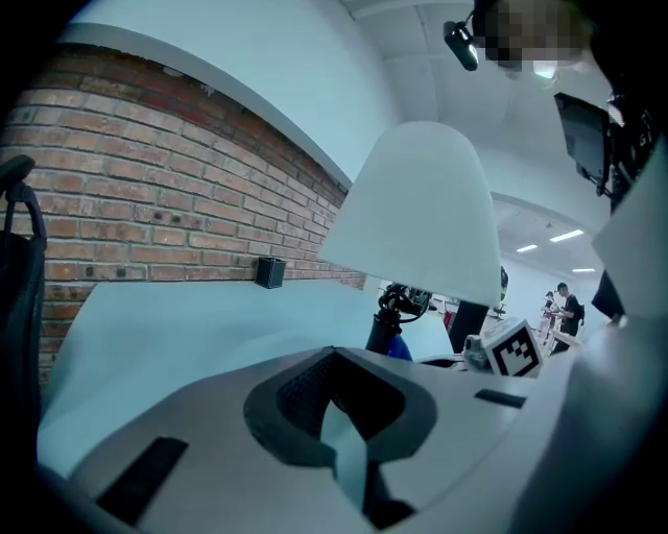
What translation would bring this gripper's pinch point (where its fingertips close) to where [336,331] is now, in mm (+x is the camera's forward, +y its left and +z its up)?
(321, -2, -125)

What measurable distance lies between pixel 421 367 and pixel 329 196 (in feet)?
3.527

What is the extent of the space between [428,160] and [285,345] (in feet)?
1.238

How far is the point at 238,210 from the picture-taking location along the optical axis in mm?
553

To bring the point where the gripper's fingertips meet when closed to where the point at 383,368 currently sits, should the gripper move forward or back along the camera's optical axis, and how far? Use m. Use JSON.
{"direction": "back", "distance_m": 0.035}

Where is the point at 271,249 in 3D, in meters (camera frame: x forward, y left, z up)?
(0.742, 0.298, 0.091)

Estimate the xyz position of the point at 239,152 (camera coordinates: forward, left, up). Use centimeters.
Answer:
(47.8, 36.1, 44.8)

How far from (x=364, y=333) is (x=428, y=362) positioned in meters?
0.249

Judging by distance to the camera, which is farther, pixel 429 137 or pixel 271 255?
pixel 271 255

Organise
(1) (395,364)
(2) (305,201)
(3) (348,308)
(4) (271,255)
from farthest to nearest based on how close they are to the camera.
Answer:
(2) (305,201)
(4) (271,255)
(3) (348,308)
(1) (395,364)

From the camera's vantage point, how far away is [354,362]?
8.4cm

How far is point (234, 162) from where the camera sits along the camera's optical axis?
1.564ft

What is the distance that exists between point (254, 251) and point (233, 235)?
0.407 ft

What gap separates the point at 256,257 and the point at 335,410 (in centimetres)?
66.0

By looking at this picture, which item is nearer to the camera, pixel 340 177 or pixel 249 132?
pixel 249 132

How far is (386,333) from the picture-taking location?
7.65 inches

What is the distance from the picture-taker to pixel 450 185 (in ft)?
0.319

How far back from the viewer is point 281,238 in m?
0.772

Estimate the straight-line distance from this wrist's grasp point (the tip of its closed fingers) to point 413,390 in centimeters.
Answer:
6.3

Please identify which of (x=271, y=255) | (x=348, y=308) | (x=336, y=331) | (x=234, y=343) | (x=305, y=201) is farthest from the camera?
(x=305, y=201)

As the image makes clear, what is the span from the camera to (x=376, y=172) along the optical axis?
13.6 cm

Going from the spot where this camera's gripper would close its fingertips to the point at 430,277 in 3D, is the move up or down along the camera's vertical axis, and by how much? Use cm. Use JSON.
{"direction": "up", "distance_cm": 4.7}

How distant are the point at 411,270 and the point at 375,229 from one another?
0.043 metres

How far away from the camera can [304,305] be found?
56.7 centimetres

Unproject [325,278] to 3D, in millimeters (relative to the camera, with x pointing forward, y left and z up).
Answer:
(1197, 59, -81)

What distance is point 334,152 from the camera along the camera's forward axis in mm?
724

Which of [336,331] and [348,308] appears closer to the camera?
[336,331]
